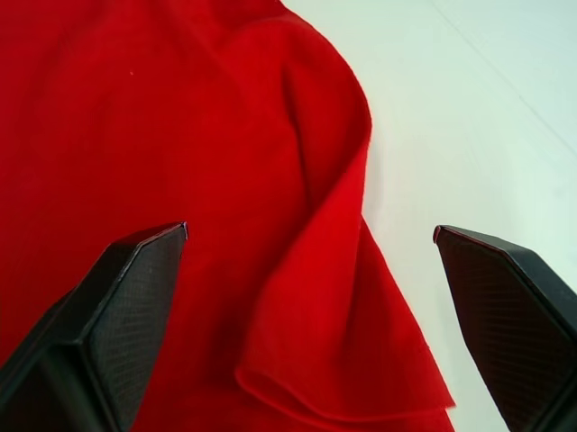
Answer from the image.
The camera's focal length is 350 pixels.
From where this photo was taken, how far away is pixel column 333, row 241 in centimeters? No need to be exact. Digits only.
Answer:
13
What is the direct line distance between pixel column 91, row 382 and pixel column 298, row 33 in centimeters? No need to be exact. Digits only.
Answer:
18
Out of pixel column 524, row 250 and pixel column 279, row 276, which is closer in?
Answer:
pixel column 524, row 250
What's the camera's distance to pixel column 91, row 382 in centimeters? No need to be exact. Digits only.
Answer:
6
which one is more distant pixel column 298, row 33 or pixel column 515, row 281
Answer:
pixel column 298, row 33
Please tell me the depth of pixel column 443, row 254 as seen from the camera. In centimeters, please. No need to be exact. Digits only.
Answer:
10
